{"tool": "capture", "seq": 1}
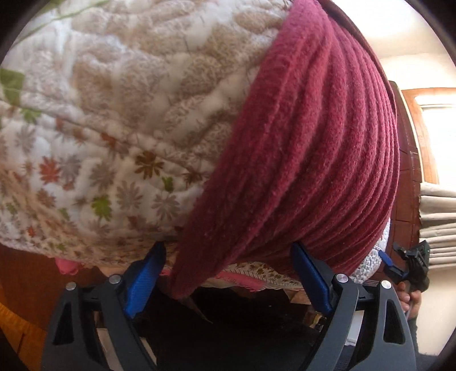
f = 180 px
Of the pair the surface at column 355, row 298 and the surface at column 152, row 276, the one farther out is the surface at column 152, row 276.
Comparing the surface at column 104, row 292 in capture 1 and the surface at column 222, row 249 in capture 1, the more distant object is the surface at column 222, row 249 in capture 1.
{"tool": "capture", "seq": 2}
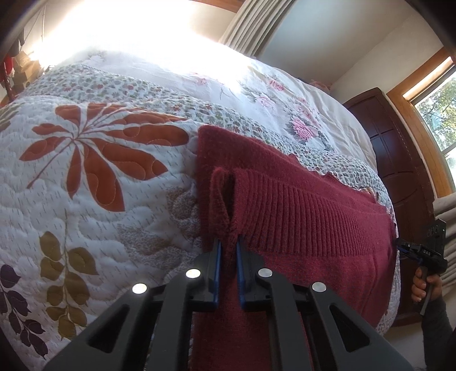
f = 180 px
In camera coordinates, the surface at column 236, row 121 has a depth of 27.5 cm.
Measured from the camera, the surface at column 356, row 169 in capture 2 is 40.9 cm away.
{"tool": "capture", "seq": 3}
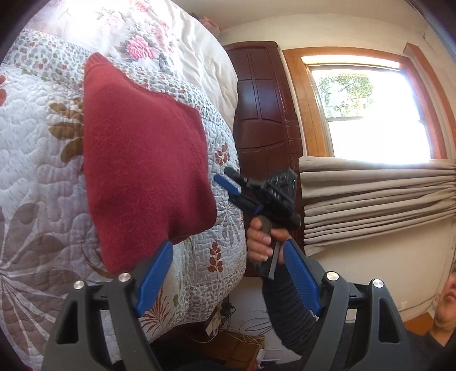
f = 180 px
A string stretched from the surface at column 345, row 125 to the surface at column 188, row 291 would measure 137.3 cm.
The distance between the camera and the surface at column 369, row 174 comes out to 76.0 cm.
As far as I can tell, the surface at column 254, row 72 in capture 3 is 104.6 cm from the camera.
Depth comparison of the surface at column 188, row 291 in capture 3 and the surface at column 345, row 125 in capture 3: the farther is the surface at column 345, row 125 in capture 3.
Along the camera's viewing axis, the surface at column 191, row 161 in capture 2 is 15.8 cm out.
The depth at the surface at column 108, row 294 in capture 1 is 5.4 cm.
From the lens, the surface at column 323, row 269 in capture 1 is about 7.5 cm away.
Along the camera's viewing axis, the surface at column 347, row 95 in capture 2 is 127.8 cm out.
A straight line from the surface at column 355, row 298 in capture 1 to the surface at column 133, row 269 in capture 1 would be 10.4 cm long.
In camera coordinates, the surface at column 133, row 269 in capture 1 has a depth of 7.2 cm.
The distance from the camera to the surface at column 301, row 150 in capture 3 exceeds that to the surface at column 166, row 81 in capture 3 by 67.1 cm.
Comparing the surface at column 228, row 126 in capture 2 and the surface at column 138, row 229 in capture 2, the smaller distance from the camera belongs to the surface at column 138, row 229 in capture 2.
